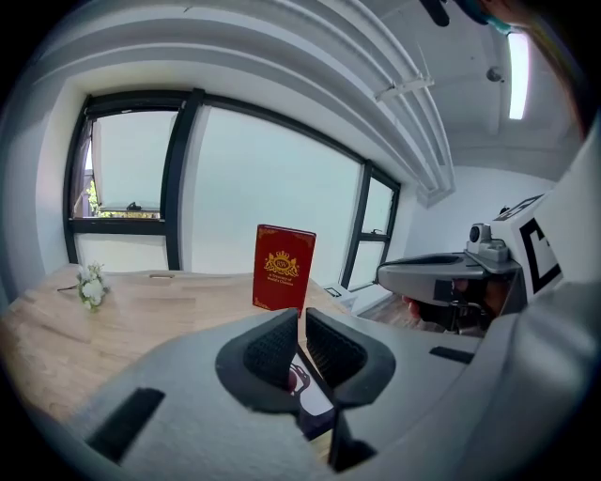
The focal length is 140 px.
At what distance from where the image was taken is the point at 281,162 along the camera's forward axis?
100.8 centimetres

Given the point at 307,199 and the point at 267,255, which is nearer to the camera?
the point at 267,255

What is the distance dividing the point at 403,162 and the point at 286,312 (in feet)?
6.50

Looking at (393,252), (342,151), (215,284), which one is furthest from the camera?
(393,252)

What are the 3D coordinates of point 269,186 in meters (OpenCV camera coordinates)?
(-0.225, -0.395, 1.012)

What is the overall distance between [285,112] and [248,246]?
1040 mm

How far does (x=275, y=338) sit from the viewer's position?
73 millimetres

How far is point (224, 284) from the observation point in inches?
20.54

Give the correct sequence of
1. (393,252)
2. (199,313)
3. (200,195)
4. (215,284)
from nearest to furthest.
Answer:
(199,313) < (215,284) < (200,195) < (393,252)

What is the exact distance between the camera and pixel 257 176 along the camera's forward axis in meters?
0.95

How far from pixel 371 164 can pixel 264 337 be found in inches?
70.22

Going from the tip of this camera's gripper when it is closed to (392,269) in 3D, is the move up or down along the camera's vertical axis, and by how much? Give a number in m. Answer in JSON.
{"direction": "up", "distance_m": 0.024}

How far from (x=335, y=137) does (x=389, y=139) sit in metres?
0.59

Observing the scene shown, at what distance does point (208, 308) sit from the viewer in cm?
37.0

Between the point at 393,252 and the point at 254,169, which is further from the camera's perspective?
the point at 393,252

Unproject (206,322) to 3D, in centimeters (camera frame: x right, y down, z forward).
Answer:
(-25.9, 23.2, 31.5)

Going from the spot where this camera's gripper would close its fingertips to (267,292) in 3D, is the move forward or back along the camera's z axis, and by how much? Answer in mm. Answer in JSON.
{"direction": "forward", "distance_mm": 311}

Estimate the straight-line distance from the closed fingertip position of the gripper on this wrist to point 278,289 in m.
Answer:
0.33

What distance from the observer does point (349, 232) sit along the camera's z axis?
1.56 metres

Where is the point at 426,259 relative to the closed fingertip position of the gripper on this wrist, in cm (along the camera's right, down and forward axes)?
(14.3, -2.9, 2.4)

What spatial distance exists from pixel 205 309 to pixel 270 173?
95.2cm

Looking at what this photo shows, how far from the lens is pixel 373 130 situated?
0.96 meters

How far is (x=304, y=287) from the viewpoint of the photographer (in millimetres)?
393

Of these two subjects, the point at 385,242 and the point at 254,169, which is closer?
the point at 254,169

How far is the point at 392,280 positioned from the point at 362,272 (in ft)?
6.59

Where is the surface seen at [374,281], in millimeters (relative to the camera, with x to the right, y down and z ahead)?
(1239, 710, 2148)

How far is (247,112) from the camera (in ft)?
2.47
